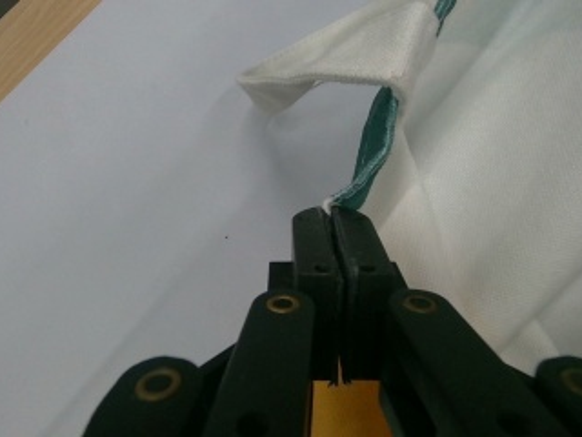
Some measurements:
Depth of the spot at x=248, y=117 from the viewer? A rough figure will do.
Roughly 8 in.

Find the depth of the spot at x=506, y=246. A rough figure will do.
Roughly 5 in.

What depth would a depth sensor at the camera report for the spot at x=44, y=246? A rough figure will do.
Roughly 8 in.

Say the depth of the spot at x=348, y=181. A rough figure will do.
Roughly 7 in.

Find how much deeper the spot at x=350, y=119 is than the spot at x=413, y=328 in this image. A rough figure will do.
Roughly 5 in.

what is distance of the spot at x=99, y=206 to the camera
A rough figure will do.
Roughly 8 in.

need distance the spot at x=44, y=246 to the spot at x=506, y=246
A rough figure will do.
Roughly 8 in.

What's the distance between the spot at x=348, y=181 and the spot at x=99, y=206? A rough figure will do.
Roughly 5 in.

